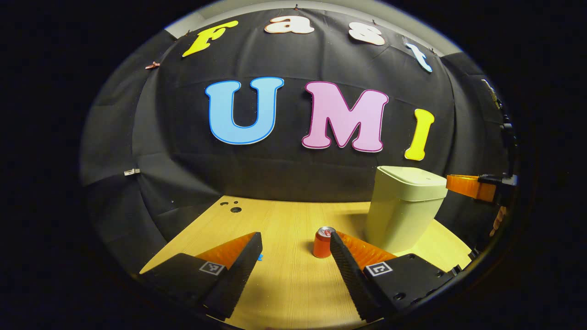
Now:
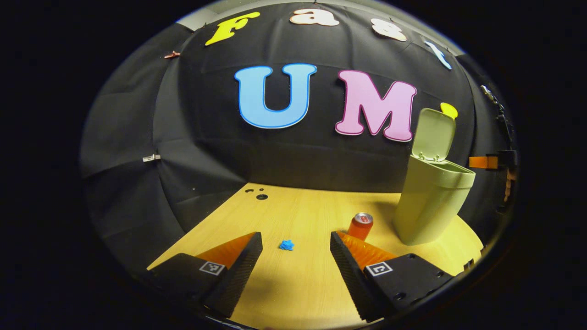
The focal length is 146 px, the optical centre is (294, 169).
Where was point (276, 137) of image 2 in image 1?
[245, 152]
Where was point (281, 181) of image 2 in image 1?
[253, 194]
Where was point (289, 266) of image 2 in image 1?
[259, 276]
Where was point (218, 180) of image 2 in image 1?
[194, 193]
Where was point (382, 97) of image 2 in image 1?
[350, 108]
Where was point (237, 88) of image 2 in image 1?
[208, 104]
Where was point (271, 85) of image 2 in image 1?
[239, 100]
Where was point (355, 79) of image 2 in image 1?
[322, 91]
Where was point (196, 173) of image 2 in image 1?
[174, 187]
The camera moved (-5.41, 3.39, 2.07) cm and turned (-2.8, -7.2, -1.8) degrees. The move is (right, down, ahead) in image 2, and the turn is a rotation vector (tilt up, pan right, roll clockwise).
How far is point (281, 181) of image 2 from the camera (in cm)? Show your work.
Match in image 1: (253, 194)
Lens distortion: small
With the camera's turn undone = (253, 194) rotated by (2.8, 7.2, 1.8) degrees = (272, 185)
Disparity in x = 272 - 281 = -9 px, too small to triangulate
Estimated depth ≈ 69.1 cm
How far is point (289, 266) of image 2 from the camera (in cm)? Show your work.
Match in image 1: (259, 276)
Lens distortion: too large to triangulate
Estimated depth ≈ 28.6 cm
